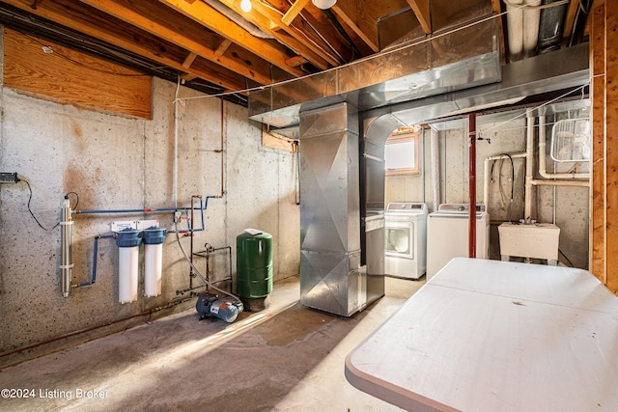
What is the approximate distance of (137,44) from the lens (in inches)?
95.0

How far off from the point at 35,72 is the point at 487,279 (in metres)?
3.70

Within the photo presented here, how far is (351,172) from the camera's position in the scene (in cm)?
302

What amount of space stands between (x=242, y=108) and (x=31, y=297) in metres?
2.95

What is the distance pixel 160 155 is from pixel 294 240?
2.43 m

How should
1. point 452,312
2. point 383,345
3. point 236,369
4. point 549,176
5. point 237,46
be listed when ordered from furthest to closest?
point 549,176 > point 237,46 > point 236,369 > point 452,312 > point 383,345

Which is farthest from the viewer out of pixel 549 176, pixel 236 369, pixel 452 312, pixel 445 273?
pixel 549 176

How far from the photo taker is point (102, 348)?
2.38 meters

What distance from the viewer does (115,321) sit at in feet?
8.77

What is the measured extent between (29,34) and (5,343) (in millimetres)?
2449

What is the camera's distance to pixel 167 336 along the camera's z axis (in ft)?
8.54

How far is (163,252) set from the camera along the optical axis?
3.04 m

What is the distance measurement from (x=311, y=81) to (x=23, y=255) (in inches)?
115

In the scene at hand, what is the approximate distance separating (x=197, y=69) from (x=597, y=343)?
350 cm

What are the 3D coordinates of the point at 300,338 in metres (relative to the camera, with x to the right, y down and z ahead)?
(-0.08, 1.23, 2.56)

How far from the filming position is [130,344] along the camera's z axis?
2447 mm

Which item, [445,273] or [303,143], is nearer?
[445,273]

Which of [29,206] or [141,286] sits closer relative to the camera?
[29,206]

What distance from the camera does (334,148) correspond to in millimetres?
3002

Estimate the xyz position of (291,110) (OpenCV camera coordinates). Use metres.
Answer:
(-0.21, -1.10, 3.18)

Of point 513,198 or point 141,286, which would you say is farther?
point 513,198

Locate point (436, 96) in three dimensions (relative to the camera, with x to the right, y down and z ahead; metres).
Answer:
(1.34, -1.15, 2.88)

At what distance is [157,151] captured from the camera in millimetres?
2988
